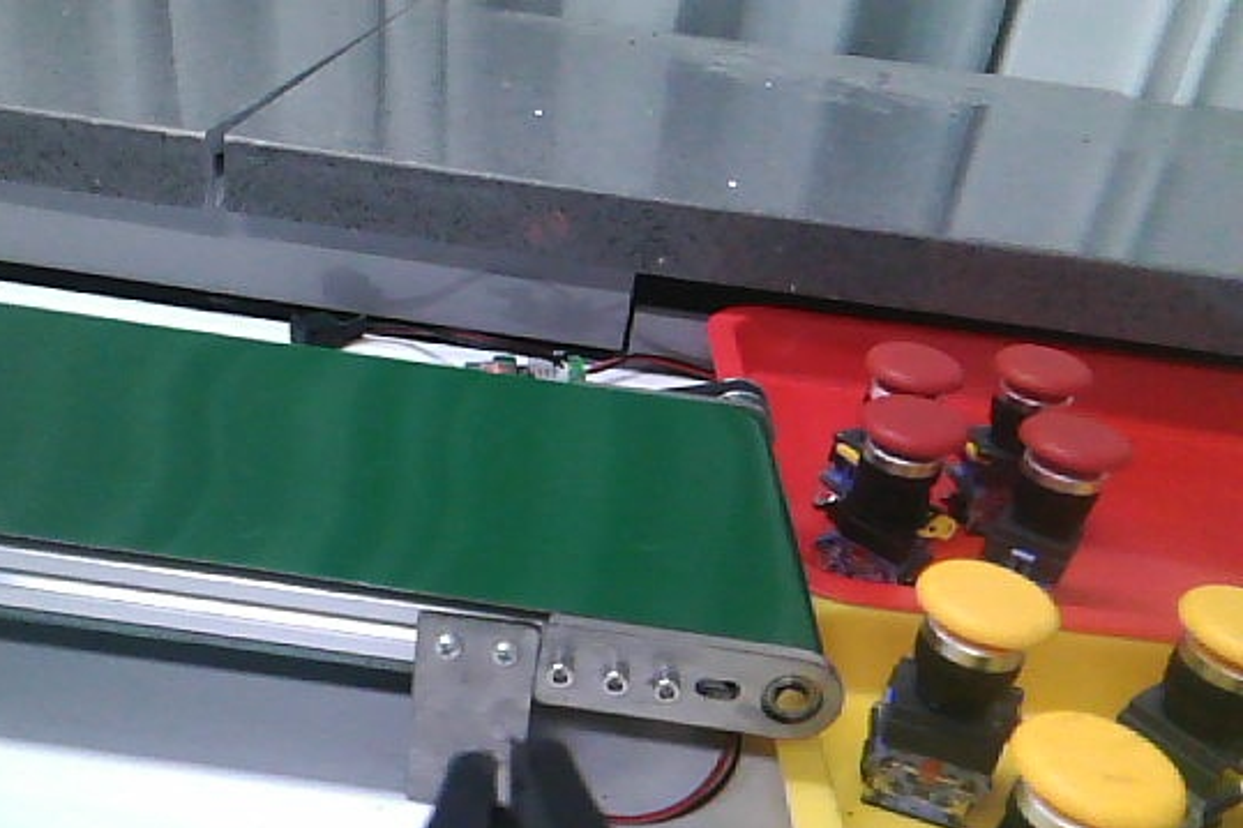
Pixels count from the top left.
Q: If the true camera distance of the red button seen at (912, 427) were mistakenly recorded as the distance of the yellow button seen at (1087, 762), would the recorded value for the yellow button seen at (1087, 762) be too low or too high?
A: too high
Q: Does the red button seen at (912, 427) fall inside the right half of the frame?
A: yes
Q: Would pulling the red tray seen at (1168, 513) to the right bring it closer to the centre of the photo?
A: no
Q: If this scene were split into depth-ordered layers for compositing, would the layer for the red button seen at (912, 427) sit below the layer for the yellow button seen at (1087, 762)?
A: yes
